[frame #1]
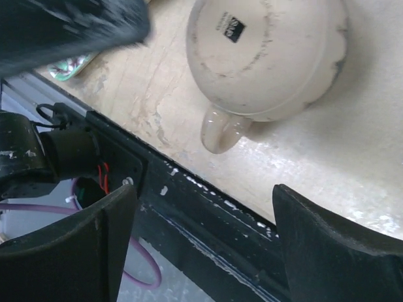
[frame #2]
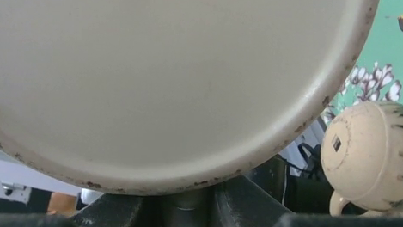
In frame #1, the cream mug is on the right.
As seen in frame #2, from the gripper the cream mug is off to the right.
